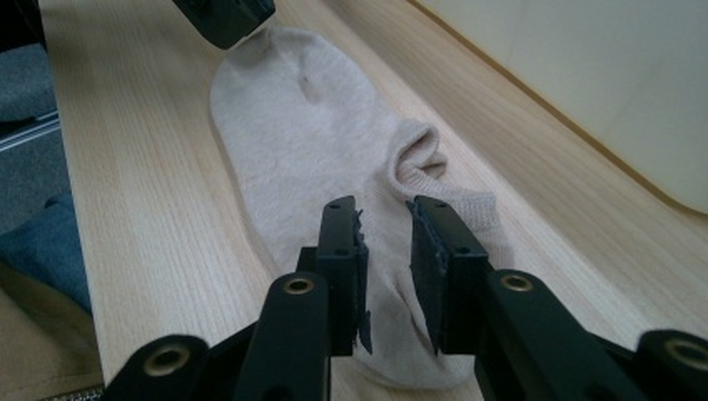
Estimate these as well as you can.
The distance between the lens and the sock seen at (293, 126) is 17.1 centimetres.
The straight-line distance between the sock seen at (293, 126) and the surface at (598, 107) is 13.1 centimetres.
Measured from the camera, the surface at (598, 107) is 14.6 centimetres away.
